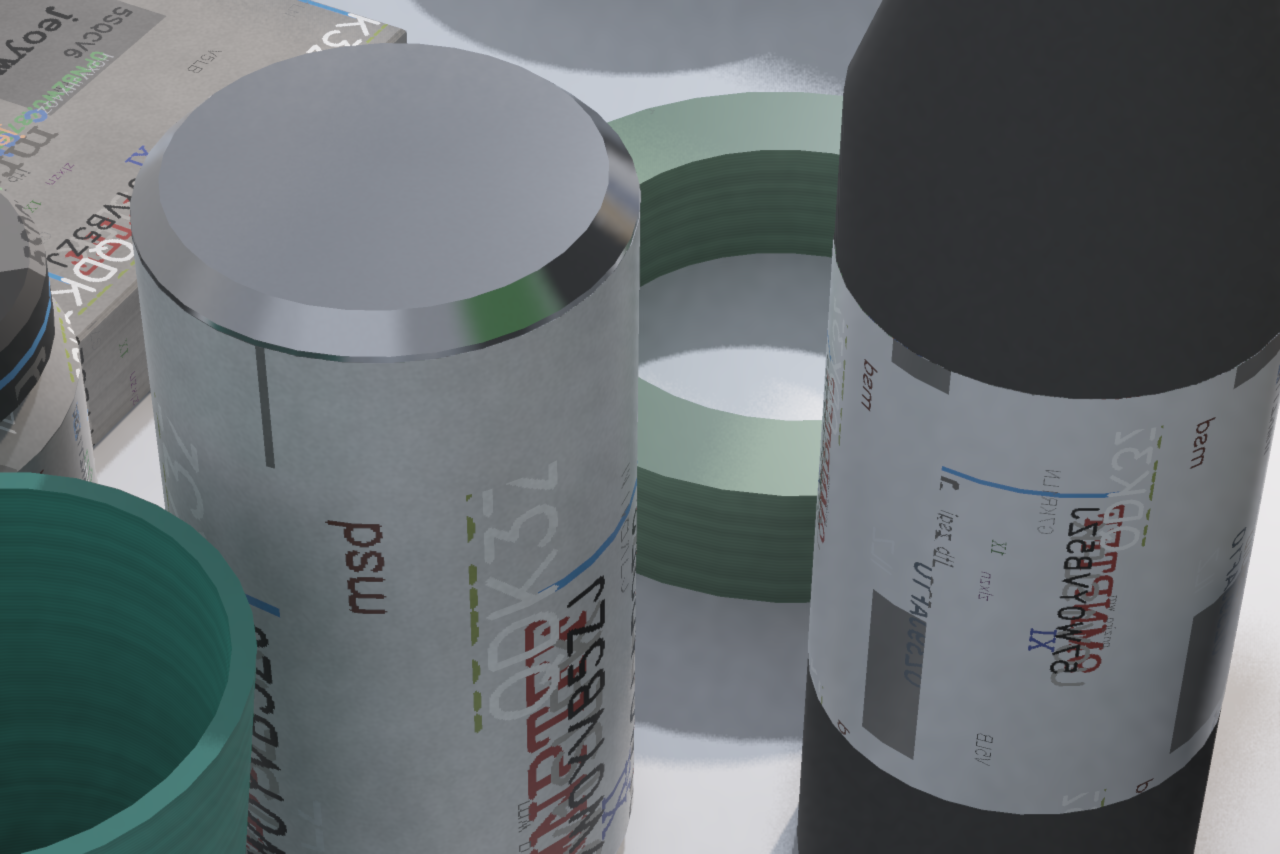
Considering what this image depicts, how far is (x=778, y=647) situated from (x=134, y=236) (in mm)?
154

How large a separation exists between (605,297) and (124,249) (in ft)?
0.57

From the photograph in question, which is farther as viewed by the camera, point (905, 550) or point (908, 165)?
point (905, 550)

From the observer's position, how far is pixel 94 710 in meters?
0.42

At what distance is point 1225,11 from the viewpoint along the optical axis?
0.36 metres

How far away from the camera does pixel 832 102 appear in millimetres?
585

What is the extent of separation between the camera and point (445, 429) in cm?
39.0

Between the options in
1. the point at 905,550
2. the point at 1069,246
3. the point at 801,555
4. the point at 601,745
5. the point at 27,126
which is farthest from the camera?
the point at 27,126

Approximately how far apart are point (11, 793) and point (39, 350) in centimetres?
6.1

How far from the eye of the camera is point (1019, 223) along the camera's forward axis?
366 millimetres

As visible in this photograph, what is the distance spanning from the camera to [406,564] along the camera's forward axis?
40.3 centimetres

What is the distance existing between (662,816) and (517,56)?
0.684 feet

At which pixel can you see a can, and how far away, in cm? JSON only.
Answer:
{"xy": [409, 440], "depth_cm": 39.0}

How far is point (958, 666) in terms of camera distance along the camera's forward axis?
0.41 metres

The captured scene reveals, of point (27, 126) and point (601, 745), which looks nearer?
point (601, 745)

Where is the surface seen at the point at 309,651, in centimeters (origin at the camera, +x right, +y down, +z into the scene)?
(-4.4, 3.0, 41.6)

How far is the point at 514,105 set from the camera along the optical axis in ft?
1.36

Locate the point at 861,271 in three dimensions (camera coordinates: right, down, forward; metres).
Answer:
(0.028, -0.019, 0.390)
